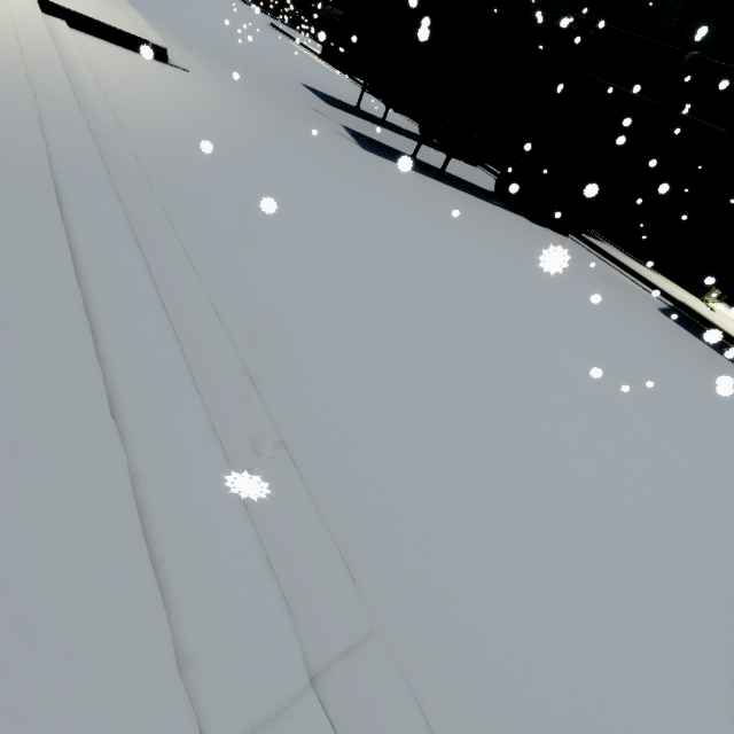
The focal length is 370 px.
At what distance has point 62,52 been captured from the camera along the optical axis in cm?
511

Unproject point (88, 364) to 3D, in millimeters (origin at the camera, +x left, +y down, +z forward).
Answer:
(1284, -13, 1694)

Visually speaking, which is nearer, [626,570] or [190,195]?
[626,570]

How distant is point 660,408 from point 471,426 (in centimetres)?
380

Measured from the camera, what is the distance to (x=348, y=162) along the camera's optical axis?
7.84 metres

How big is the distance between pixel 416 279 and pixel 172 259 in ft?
9.49

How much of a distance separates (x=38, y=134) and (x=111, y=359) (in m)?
2.60

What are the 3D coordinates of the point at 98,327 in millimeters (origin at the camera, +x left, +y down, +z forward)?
(1333, -196, 1818)

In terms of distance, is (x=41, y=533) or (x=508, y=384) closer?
(x=41, y=533)

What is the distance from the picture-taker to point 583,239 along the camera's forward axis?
13992 millimetres

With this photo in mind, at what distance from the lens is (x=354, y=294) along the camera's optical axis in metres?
3.78

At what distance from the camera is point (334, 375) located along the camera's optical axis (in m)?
2.75

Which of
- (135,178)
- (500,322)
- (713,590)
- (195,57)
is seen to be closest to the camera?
(713,590)

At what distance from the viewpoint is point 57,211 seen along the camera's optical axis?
2.38 m

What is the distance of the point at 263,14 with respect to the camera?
42375 mm

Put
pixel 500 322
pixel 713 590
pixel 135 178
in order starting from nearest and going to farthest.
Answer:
1. pixel 713 590
2. pixel 135 178
3. pixel 500 322

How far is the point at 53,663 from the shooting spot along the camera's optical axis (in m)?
1.01

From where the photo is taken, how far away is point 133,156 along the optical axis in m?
3.77

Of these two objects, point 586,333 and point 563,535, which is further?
point 586,333

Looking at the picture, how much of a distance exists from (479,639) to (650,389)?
531cm

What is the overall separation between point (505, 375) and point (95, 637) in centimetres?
366

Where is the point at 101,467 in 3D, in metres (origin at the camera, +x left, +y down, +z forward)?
(1.01, 0.38, 1.40)

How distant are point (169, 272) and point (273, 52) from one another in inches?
823
